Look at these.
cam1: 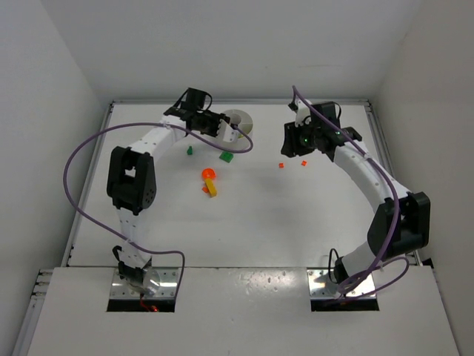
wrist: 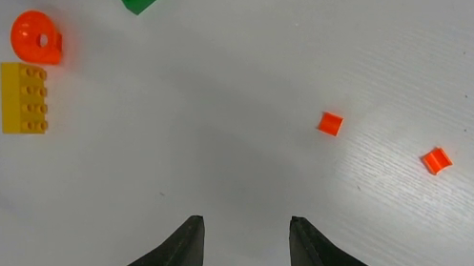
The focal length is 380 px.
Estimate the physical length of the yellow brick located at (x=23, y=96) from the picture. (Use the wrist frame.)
About 64 mm
